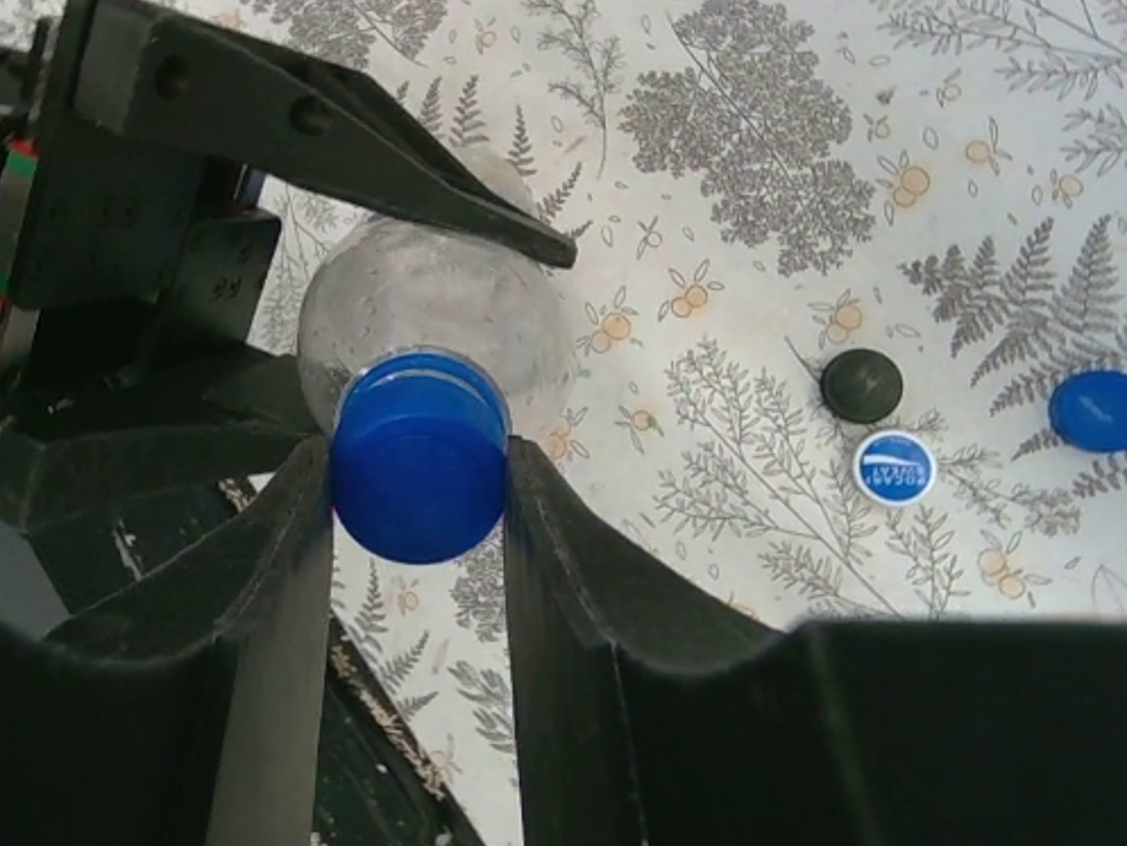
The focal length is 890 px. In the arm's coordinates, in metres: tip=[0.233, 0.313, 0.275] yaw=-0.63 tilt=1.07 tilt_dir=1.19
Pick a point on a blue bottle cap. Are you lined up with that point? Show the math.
Blue bottle cap: pixel (1103, 411)
Where the gripper would land, going straight down: (423, 457)
Gap right in the image ~ 0.153 m
Gap up in the image ~ 0.020 m
Image right, in the arm's axes = (cos(yaw), sin(yaw)) = (cos(-0.63), sin(-0.63)) = (0.808, -0.589)
Image up, in the arm's axes = (-sin(yaw), cos(yaw)) = (0.589, 0.808)
Move = gap right * image right + gap up * image up = 0.153 * (0.808, -0.589) + 0.020 * (0.589, 0.808) = (0.135, -0.074) m
Target = tip + move = (0.233, 0.313) + (0.135, -0.074) = (0.368, 0.239) m
Length of the move = sqrt(0.135**2 + (-0.074)**2) = 0.154 m
Lined up (within 0.02 m)? 0.154 >= 0.02, so no
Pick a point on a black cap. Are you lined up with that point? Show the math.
Black cap: pixel (862, 384)
Where the gripper would land, going straight down: (423, 457)
Gap right in the image ~ 0.075 m
Gap up in the image ~ 0.033 m
Image right, in the arm's axes = (cos(yaw), sin(yaw)) = (cos(-0.63), sin(-0.63)) = (0.808, -0.589)
Image up, in the arm's axes = (-sin(yaw), cos(yaw)) = (0.589, 0.808)
Move = gap right * image right + gap up * image up = 0.075 * (0.808, -0.589) + 0.033 * (0.589, 0.808) = (0.080, -0.018) m
Target = tip + move = (0.233, 0.313) + (0.080, -0.018) = (0.313, 0.295) m
Length of the move = sqrt(0.080**2 + (-0.018)**2) = 0.082 m
Lined up (within 0.02 m)? 0.082 >= 0.02, so no
